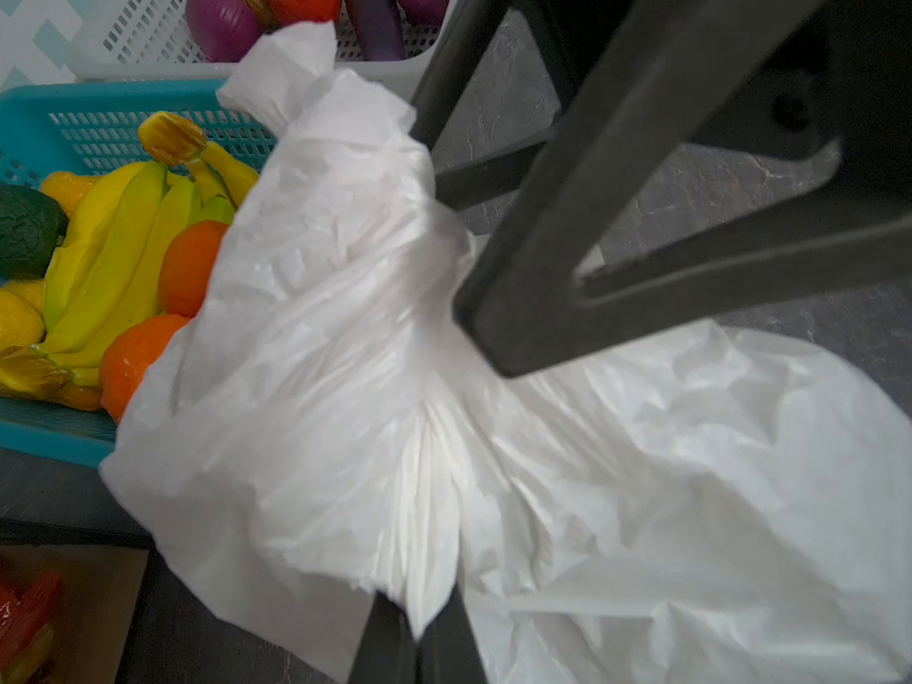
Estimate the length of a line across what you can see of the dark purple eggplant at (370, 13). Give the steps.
Actual span ≈ 4.7 cm
Edge pixels: (350, 20), (397, 4)
Apparent span = √((397 − 350)² + (20 − 4)²) = 50 px
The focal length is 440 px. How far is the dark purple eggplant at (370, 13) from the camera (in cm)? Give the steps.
Depth = focal length × actual span ÷ apparent span = 440 × 4.7 ÷ 50 = 41.4 cm
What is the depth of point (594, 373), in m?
0.07
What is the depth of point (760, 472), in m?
0.07
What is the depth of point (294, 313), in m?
0.08
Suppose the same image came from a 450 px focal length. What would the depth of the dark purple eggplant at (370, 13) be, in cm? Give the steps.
Depth = focal length × actual span ÷ apparent span = 450 × 4.7 ÷ 50 = 42.3 cm
